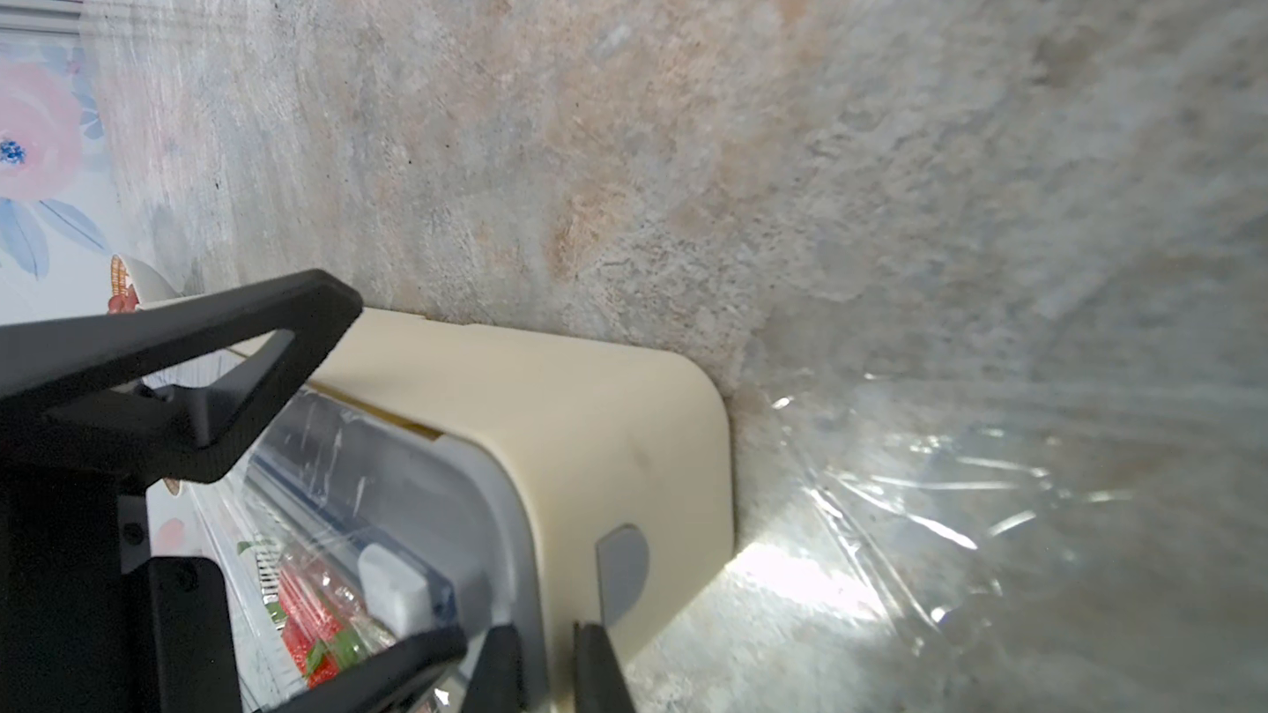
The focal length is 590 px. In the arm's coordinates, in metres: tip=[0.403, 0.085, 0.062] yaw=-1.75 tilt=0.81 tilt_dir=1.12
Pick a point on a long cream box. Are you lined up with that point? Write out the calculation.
Long cream box: pixel (577, 420)
Spot straight below the gripper: (659, 583)
Offset right in the picture: about -0.013 m
Offset up in the picture: about 0.029 m
Picture right, in the arm's axes = (cos(yaw), sin(yaw)) = (cos(-1.75), sin(-1.75)) = (-0.178, -0.984)
Picture up, in the arm's axes = (-sin(yaw), cos(yaw)) = (0.984, -0.178)
Move = offset right * picture right + offset up * picture up = -0.013 * (-0.178, -0.984) + 0.029 * (0.984, -0.178) = (0.031, 0.008) m
Target = tip + move = (0.403, 0.085) + (0.031, 0.008) = (0.434, 0.093) m
Length of the move = sqrt(0.031^2 + 0.008^2) = 0.032 m
Lined up (within 0.02 m)? 0.032 >= 0.02, so no
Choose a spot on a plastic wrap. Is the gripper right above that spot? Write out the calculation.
Plastic wrap: pixel (937, 514)
Spot straight below the gripper: (659, 583)
Offset right in the picture: about 0.036 m
Offset up in the picture: about 0.016 m
Picture right, in the arm's axes = (cos(yaw), sin(yaw)) = (cos(-1.75), sin(-1.75)) = (-0.178, -0.984)
Picture up, in the arm's axes = (-sin(yaw), cos(yaw)) = (0.984, -0.178)
Move = offset right * picture right + offset up * picture up = 0.036 * (-0.178, -0.984) + 0.016 * (0.984, -0.178) = (0.009, -0.038) m
Target = tip + move = (0.403, 0.085) + (0.009, -0.038) = (0.412, 0.047) m
Length of the move = sqrt(0.009^2 + (-0.038)^2) = 0.039 m
Lined up (within 0.02 m)? 0.039 >= 0.02, so no
